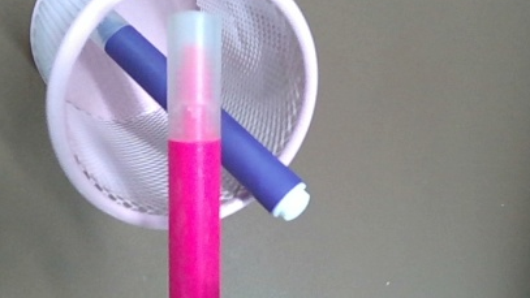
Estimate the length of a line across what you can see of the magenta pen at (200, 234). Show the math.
True span ≈ 1.5 cm
Opposite edges: (168, 235), (220, 234)
Span in the image = √((220 - 168)² + (235 - 234)²) = 52 px
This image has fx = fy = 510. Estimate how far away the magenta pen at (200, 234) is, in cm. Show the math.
Depth = focal length · true span / span in the image = 510 · 1.5 / 52 = 14.7 cm
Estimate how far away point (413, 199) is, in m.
0.386
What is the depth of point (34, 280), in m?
0.270
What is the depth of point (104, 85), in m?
0.239
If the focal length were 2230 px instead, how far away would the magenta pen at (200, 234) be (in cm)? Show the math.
Depth = focal length · true span / span in the image = 2230 · 1.5 / 52 = 64.3 cm
